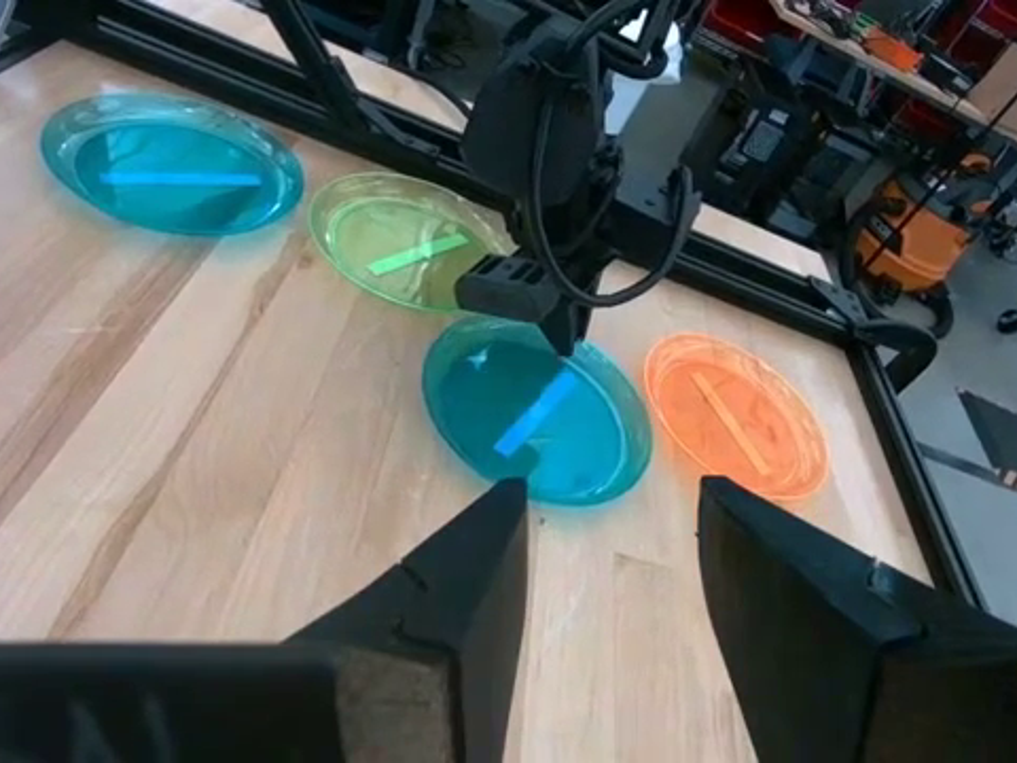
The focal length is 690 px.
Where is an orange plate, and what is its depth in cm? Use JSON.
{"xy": [725, 403], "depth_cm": 53.1}
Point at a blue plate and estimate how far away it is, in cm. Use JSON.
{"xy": [162, 157], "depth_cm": 46.2}
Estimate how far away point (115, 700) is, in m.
0.035
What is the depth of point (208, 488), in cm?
32.2
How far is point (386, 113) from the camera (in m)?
0.583
